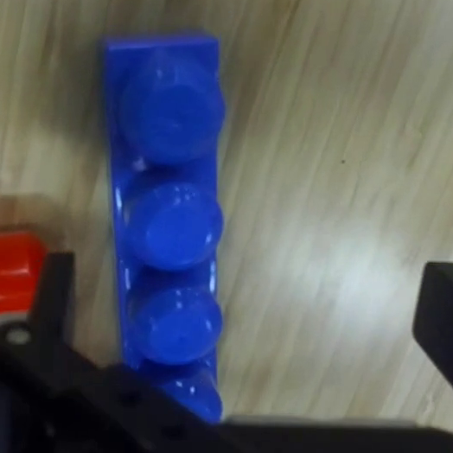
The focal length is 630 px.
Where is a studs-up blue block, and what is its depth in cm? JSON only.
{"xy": [165, 103], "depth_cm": 15.3}
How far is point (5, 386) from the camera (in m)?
0.108
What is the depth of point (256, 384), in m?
0.238
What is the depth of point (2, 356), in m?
0.109
